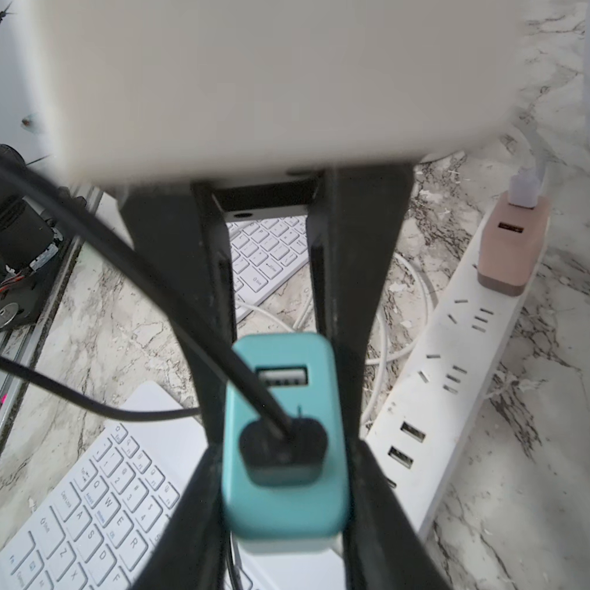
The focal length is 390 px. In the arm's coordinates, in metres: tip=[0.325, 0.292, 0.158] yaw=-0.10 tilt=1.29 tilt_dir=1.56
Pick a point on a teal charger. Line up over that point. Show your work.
Teal charger: pixel (290, 516)
Where the gripper would land: (278, 467)
Gap right in the image ≈ 0.007 m
Gap up in the image ≈ -0.014 m
Image right, in the arm's axes = (cos(yaw), sin(yaw)) = (cos(-0.10), sin(-0.10)) = (0.995, -0.100)
Image up, in the arm's axes = (-sin(yaw), cos(yaw)) = (0.100, 0.995)
Move = gap right · image right + gap up · image up = 0.007 · (0.995, -0.100) + (-0.014) · (0.100, 0.995) = (0.006, -0.015) m
New position = tip + move = (0.325, 0.292) + (0.006, -0.015) = (0.331, 0.277) m
Length of the move = √(0.006² + (-0.015)²) = 0.016 m
Lined up before the move (within 0.02 m)? 0.016 < 0.02, so yes
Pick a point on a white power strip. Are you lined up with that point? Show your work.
White power strip: pixel (426, 419)
Where the gripper would land: (278, 467)
Gap right in the image ≈ 0.045 m
Gap up in the image ≈ 0.060 m
Image right, in the arm's axes = (cos(yaw), sin(yaw)) = (cos(-0.10), sin(-0.10)) = (0.995, -0.100)
Image up, in the arm's axes = (-sin(yaw), cos(yaw)) = (0.100, 0.995)
Move = gap right · image right + gap up · image up = 0.045 · (0.995, -0.100) + 0.060 · (0.100, 0.995) = (0.051, 0.055) m
New position = tip + move = (0.325, 0.292) + (0.051, 0.055) = (0.376, 0.347) m
Length of the move = √(0.051² + 0.055²) = 0.075 m
Lined up (within 0.02 m)? 0.075 ≥ 0.02, so no
